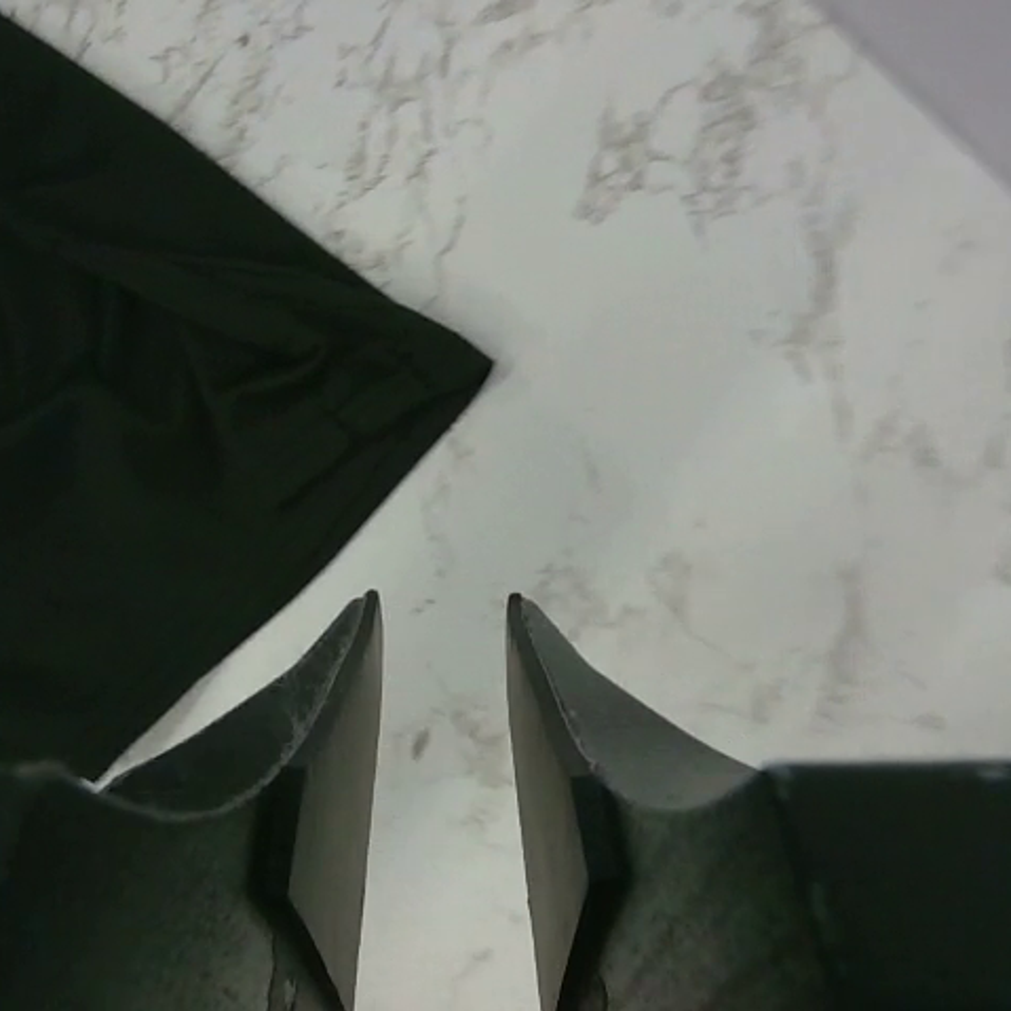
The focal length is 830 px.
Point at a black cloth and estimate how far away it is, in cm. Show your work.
Location: (93, 406)
Endpoints: (136, 106), (136, 733)
Apparent size = 733 - 106 = 627 px
Physical size: about 24.3 cm
Distance = focal length * physical size / apparent size = 830 * 24.3 / 627 = 32.2 cm
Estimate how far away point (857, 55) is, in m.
0.349
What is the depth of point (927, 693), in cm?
35.1
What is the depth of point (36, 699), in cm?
30.6
